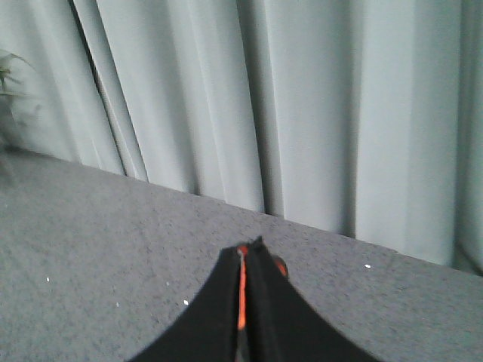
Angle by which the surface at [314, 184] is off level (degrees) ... 90
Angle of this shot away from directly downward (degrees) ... 60
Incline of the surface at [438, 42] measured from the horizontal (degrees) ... 86
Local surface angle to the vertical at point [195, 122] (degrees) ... 1
